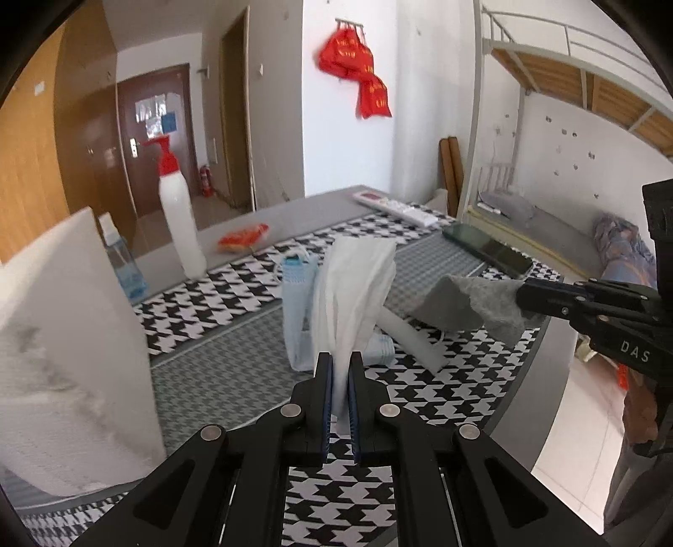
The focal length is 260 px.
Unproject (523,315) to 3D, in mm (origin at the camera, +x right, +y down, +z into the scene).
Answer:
(132, 16, 151)

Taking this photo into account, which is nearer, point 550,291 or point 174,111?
point 550,291

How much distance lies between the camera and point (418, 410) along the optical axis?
0.604 ft

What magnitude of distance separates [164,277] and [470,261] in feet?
1.53

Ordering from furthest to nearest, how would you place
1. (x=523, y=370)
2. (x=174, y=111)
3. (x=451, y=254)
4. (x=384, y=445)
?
1. (x=174, y=111)
2. (x=451, y=254)
3. (x=523, y=370)
4. (x=384, y=445)

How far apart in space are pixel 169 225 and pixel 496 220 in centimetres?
148.1

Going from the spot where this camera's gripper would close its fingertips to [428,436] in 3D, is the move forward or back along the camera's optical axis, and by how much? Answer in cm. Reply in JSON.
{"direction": "back", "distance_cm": 6.6}

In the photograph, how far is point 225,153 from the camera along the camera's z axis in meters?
2.22

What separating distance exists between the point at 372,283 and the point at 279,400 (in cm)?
12.1

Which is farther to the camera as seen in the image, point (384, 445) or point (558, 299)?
point (558, 299)

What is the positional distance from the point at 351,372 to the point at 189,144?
3.83m

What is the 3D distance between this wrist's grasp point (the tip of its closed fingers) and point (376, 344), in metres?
0.10

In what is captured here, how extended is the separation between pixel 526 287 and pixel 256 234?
1.143 ft

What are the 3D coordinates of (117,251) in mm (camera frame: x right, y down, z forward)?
(-289, -54, 244)

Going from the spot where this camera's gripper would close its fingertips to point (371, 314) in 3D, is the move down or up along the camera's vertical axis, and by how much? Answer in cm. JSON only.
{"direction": "up", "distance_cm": 2.3}

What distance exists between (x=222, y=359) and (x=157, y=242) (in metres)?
2.56

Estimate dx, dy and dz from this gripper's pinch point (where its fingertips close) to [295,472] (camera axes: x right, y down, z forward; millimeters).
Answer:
(-30, 89, 15)

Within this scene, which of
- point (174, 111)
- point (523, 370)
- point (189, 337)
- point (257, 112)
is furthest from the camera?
point (174, 111)

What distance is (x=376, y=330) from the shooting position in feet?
0.81

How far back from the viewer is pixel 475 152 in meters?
1.09

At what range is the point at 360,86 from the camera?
1148 mm

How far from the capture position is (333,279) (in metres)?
0.15

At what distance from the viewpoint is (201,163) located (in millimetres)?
2915

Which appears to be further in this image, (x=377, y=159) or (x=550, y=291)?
(x=377, y=159)

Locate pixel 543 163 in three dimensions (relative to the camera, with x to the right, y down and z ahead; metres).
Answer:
(1.610, -1.015, 1.364)

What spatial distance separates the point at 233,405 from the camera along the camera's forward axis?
0.607 ft

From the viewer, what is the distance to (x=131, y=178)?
2.33 metres
